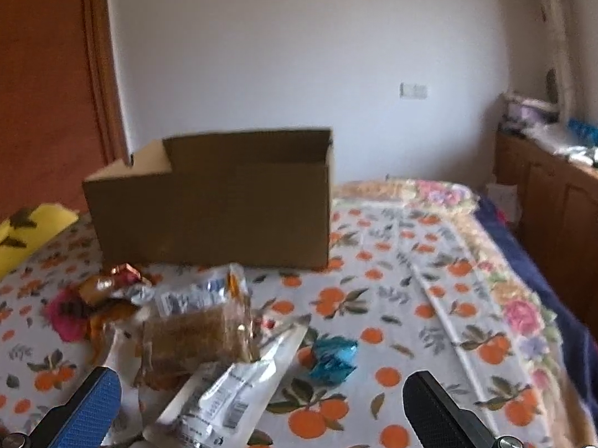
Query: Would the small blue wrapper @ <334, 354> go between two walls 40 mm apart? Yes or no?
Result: yes
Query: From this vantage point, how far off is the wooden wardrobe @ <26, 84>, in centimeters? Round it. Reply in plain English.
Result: The wooden wardrobe @ <26, 84> has a depth from the camera of 76 cm.
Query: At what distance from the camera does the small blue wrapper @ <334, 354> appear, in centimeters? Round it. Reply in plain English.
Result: In camera coordinates, the small blue wrapper @ <334, 354> has a depth of 25 cm.
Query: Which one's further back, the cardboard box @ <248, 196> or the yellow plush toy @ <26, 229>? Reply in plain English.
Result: Ranking the cardboard box @ <248, 196> and the yellow plush toy @ <26, 229> by depth, the farther comes out as the yellow plush toy.
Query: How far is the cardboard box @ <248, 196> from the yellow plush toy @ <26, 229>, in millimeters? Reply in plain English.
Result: The estimated distance from the yellow plush toy @ <26, 229> to the cardboard box @ <248, 196> is 650 mm.
